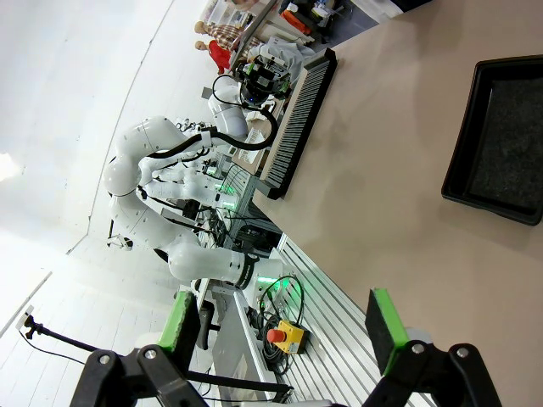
Looking through the camera, the spot at pixel [163, 108] is about 4.74 metres away.
The actual distance between the spot at pixel [79, 280] and the spot at pixel [160, 278] is close to 1.57 metres.
From the look of it, the spot at pixel [160, 278] is 4.99 metres from the camera.
Comparing the spot at pixel [79, 280] with the spot at pixel [78, 221], the object at greater depth is the spot at pixel [78, 221].
The additional distance from the camera to the spot at pixel [35, 108], beyond the spot at pixel [116, 321], is 0.56 metres.
Relative to the camera, the spot at pixel [81, 267] sits at a depth of 3.99 metres.
The 3D distance between the spot at pixel [35, 108] and the spot at pixel [163, 108] comes to 2.40 metres.
